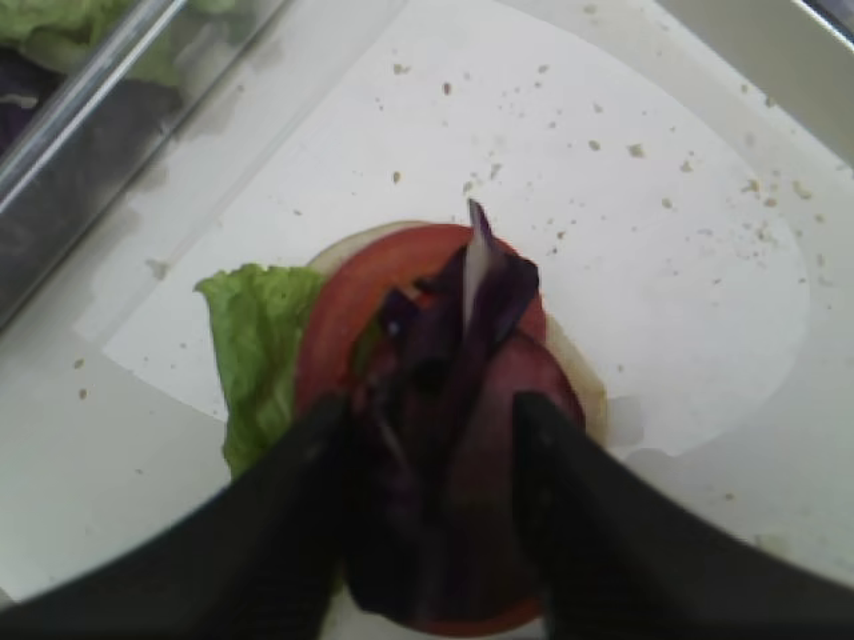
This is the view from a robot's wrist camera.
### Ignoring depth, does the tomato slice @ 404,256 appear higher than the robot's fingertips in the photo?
Yes.

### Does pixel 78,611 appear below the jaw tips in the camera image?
Yes.

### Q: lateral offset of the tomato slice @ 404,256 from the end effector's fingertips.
The lateral shift required before the jaws line up with the tomato slice @ 404,256 is 0.6 cm to the left.

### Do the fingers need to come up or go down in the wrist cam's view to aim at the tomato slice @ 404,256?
From the wrist cam's viewpoint, getting the tool on the tomato slice @ 404,256 means going up.

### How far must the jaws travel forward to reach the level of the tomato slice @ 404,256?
Counting only the direction the gripper points, the tomato slice @ 404,256 is ahead of the jaw tips by 3.9 cm.

